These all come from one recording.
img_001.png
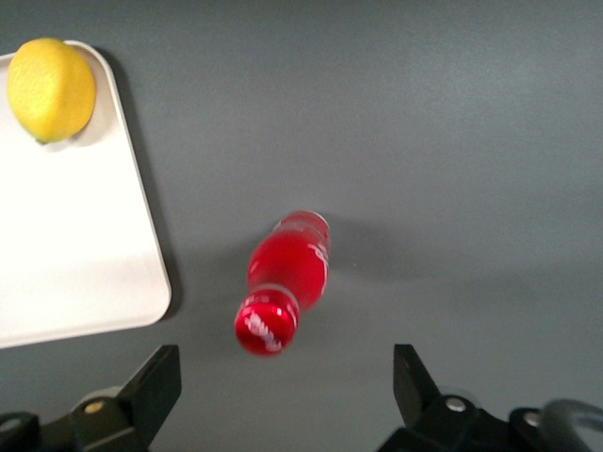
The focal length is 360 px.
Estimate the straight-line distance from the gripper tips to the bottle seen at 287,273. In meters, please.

0.050

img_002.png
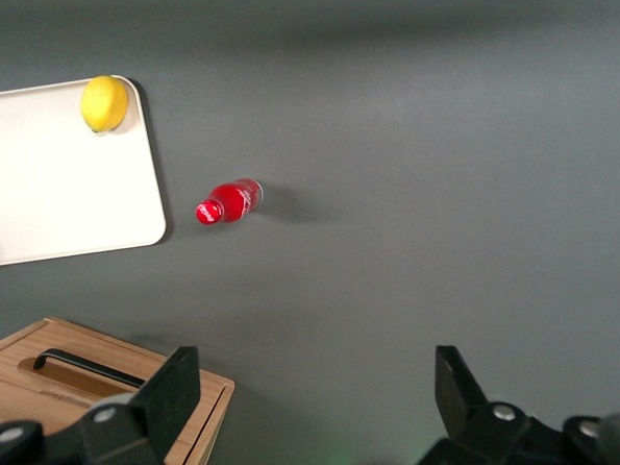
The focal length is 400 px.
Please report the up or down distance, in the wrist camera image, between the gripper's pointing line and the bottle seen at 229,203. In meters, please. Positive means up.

0.025

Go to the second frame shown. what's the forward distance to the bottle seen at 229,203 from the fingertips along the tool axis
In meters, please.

0.333

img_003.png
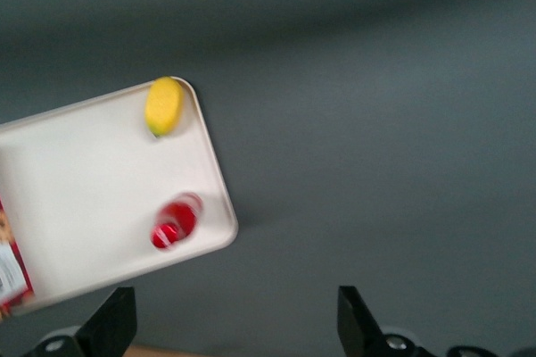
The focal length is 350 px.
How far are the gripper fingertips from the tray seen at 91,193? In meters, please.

0.430

